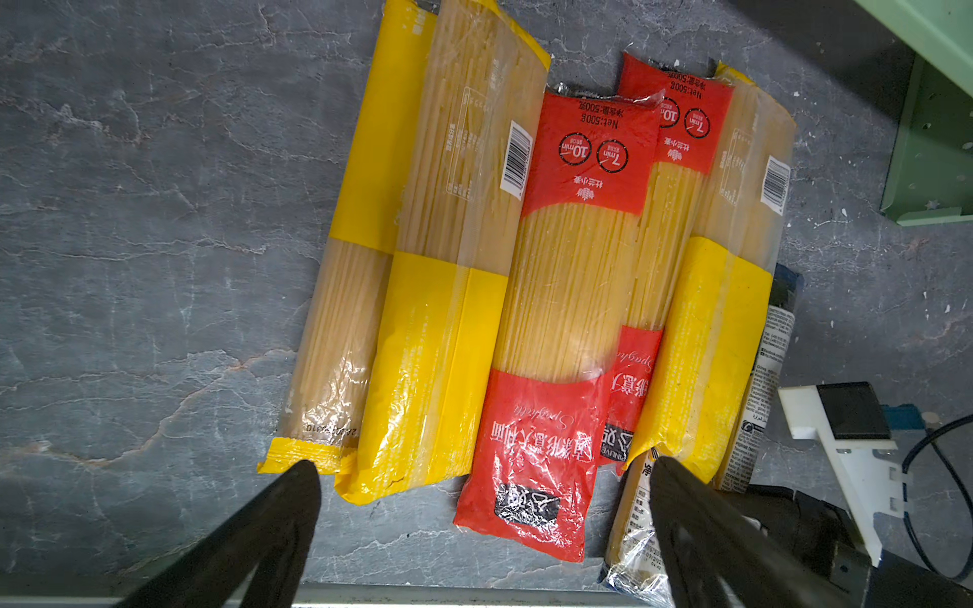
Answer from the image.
> To aim the TCP right at the red pack at (525, 499), is that up or down in the image?
down
> How far do I shift left or right to line up with the red pack at (525, 499)?
0.025 metres to the right
> how far ahead of the gripper tips is the red pack at (525, 499) along its axis
about 0.073 metres
